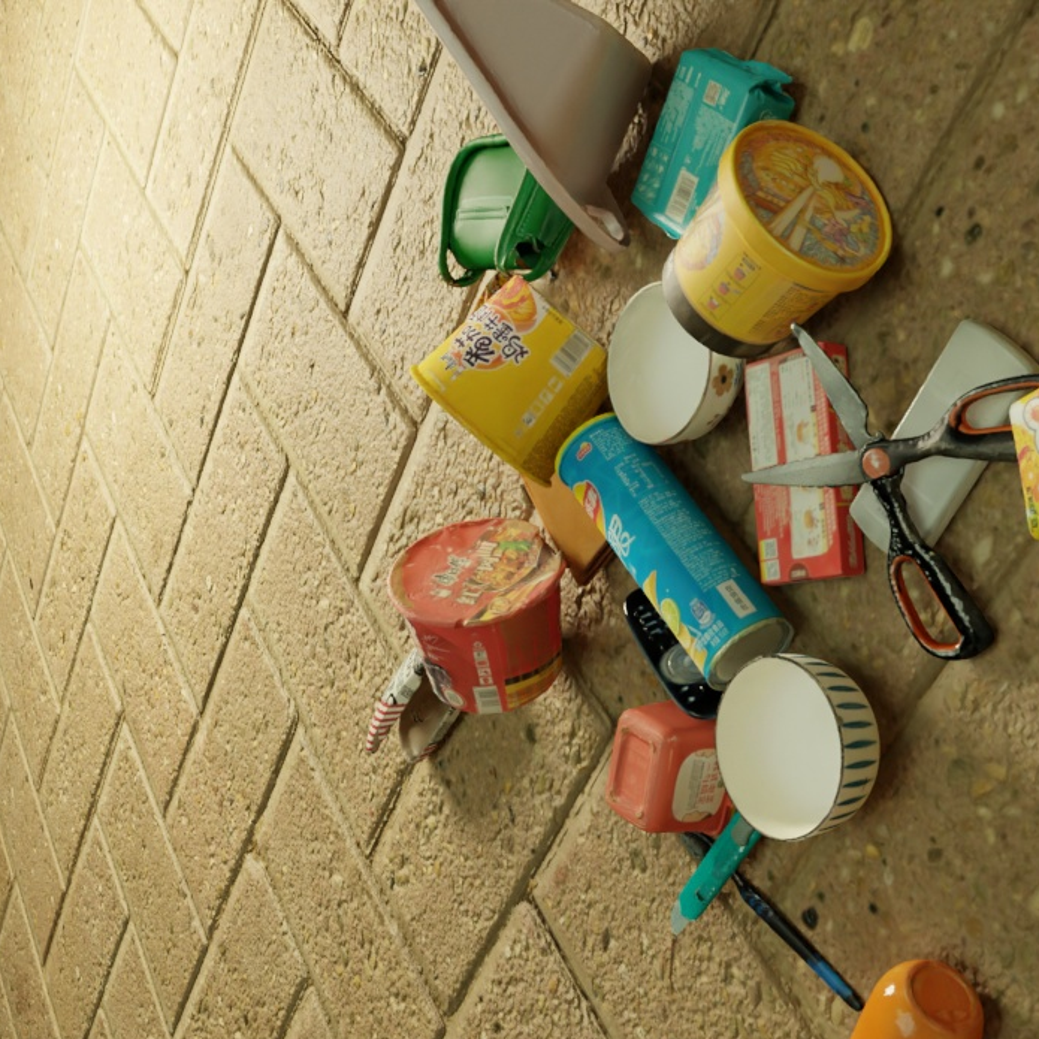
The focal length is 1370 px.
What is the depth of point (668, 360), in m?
0.936
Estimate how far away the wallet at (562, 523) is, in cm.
109.2
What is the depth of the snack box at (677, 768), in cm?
96.4
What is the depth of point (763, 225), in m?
0.819
